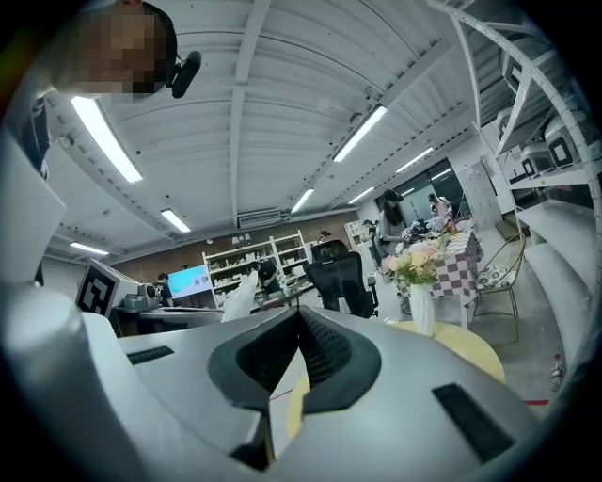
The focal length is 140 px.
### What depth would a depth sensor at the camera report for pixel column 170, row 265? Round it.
About 3.3 m.

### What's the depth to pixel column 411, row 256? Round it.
About 0.3 m.

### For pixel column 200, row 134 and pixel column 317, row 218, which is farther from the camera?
Pixel column 317, row 218.

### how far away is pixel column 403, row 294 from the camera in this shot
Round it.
About 1.2 m.

